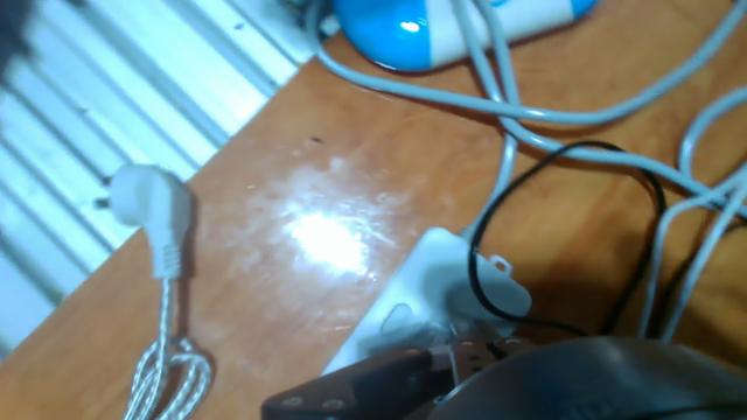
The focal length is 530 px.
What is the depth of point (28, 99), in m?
0.33
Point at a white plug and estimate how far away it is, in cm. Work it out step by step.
Location: (148, 202)
Edge pixels: (121, 168), (180, 246)
Size in the image = sqrt((180 - 121)^2 + (246 - 168)^2) = 98 px
True size: about 5.4 cm
Depth = focal length * true size / size in the image = 530 * 5.4 / 98 = 29.2 cm
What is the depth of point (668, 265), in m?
0.32
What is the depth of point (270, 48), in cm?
33.4
